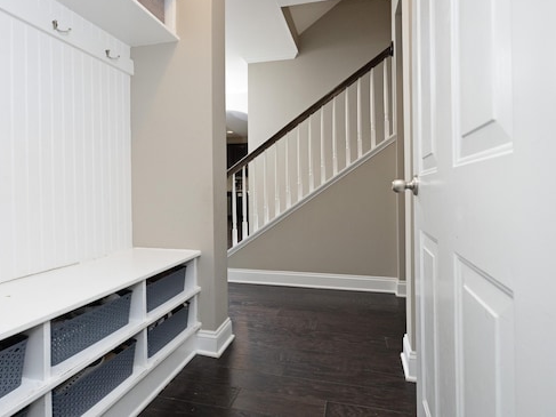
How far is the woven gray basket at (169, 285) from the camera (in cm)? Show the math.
Endpoints: (185, 265), (148, 312)
True size ~ 28.4 cm
Size in the image = sqrt((185 - 148)**2 + (312 - 265)**2) = 60 px
Focal length ~ 360 px
Distance = focal length * true size / size in the image = 360 * 28.4 / 60 = 170.4 cm
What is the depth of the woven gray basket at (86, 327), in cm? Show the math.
Endpoints: (51, 344), (131, 300)
True size ~ 31.5 cm
Size in the image = sqrt((131 - 51)**2 + (344 - 300)**2) = 91 px
Distance = focal length * true size / size in the image = 360 * 31.5 / 91 = 124.6 cm
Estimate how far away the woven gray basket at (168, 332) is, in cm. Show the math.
Endpoints: (188, 301), (148, 357)
True size ~ 32.9 cm
Size in the image = sqrt((188 - 148)**2 + (357 - 301)**2) = 69 px
Distance = focal length * true size / size in the image = 360 * 32.9 / 69 = 171.7 cm
